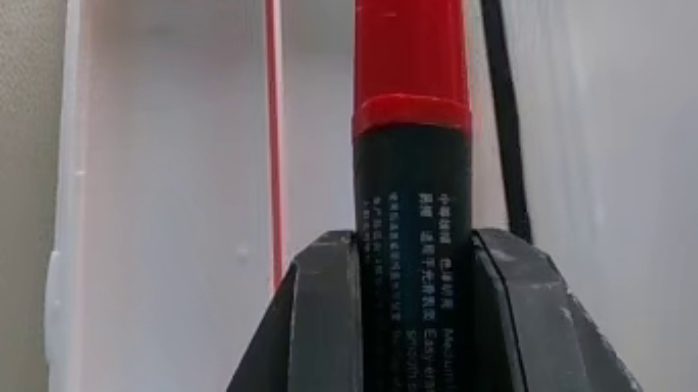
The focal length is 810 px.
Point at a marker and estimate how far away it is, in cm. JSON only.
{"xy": [411, 60], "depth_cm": 11.6}
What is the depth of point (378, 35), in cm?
11.8
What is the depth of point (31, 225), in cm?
14.7
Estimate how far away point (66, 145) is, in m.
0.147
